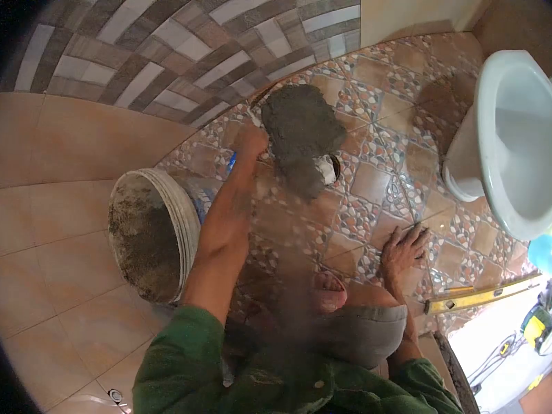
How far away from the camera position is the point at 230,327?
712mm

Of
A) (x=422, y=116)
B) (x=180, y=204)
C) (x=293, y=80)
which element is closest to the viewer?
(x=180, y=204)

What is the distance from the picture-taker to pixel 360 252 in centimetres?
53.6

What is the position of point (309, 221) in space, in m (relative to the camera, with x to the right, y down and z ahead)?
(0.091, 0.041, 0.574)

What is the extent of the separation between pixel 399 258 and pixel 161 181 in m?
0.598

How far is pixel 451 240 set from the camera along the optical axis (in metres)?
0.439

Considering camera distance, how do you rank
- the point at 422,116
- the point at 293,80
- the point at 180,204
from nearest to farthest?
the point at 180,204 → the point at 422,116 → the point at 293,80

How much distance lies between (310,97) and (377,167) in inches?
10.42

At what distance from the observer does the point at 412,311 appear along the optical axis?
493mm

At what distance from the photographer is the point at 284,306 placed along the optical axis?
631mm

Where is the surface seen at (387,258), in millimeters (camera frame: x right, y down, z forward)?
(301, 142, 512)

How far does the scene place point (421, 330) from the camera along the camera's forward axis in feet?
1.610

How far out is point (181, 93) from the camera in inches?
17.88

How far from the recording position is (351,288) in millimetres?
554

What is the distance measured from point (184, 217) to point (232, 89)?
391 mm

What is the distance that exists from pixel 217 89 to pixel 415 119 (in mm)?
542

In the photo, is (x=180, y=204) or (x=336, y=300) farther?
(x=336, y=300)

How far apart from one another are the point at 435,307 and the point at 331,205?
47.7 centimetres

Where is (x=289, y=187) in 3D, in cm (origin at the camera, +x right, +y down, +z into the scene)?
(3.7, -5.4, 57.7)

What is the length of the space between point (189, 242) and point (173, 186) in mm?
110

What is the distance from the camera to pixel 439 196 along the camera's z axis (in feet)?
1.463

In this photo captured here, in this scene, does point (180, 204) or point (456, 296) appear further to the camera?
point (456, 296)

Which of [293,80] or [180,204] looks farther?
[293,80]
